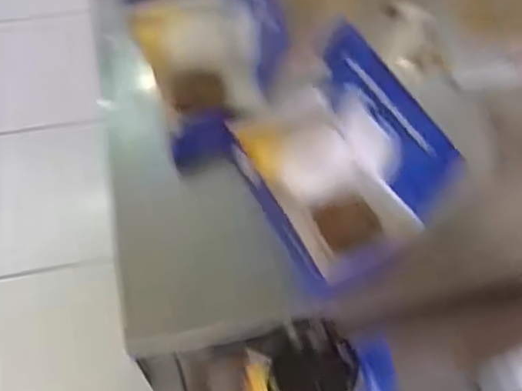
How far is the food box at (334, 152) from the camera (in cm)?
60.2
